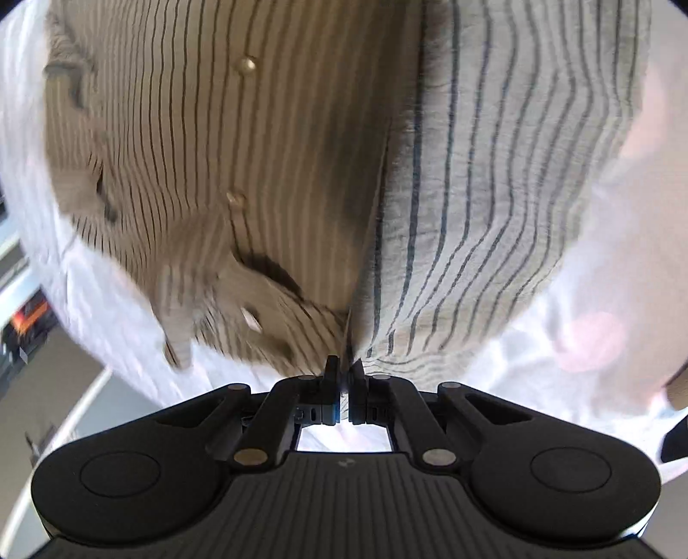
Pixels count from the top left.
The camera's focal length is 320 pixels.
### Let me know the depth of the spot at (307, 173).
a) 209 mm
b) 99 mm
a)

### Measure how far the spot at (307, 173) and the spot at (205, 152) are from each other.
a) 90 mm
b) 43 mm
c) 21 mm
a)

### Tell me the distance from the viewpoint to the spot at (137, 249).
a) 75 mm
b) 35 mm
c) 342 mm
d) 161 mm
c)

